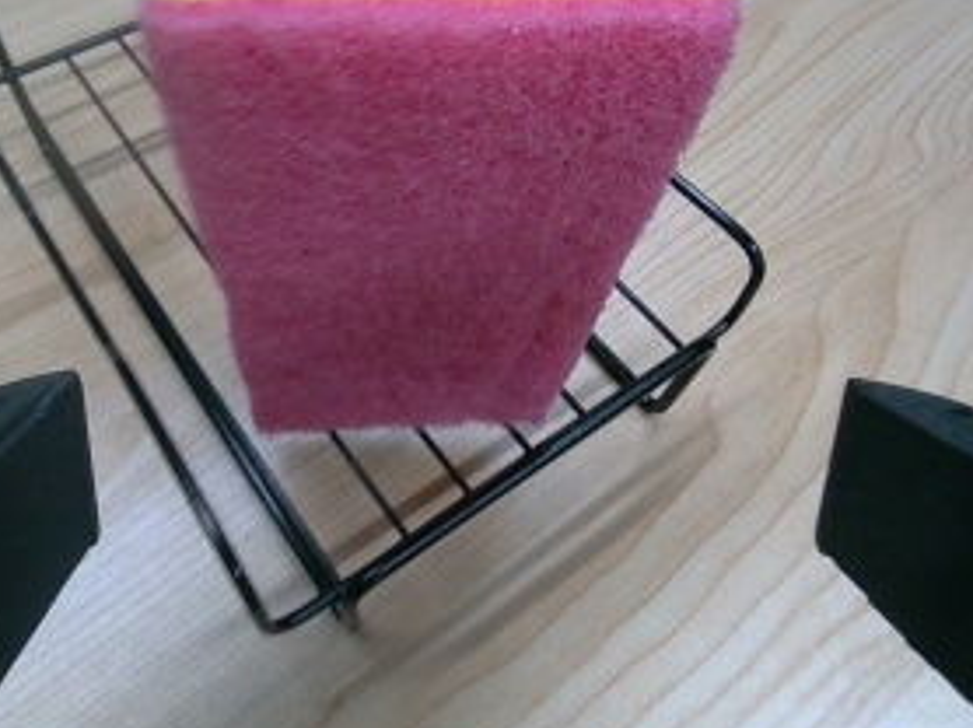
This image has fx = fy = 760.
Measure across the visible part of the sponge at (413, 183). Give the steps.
Real span: about 6.6 cm
Endpoints: (187, 183), (663, 183)
Apparent span = 663 - 187 = 476 px
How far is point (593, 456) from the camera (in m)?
0.215
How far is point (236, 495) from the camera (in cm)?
20.6
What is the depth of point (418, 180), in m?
0.104
